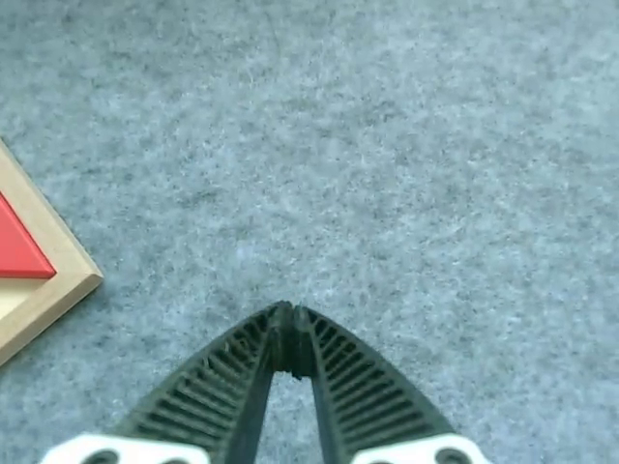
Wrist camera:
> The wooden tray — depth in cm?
15.7 cm.
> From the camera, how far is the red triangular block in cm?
16.0 cm.
